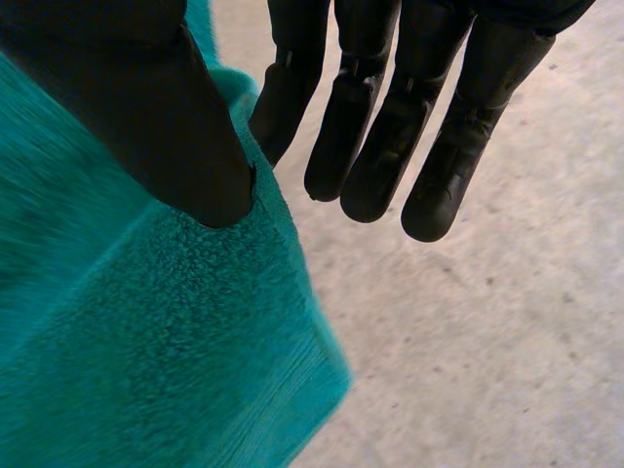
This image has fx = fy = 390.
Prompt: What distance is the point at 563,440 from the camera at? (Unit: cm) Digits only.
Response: 50.7

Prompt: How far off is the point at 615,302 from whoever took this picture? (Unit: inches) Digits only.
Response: 21.4

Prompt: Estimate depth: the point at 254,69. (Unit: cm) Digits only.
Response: 71.6

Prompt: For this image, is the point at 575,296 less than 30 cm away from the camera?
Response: no

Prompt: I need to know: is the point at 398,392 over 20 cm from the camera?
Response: yes

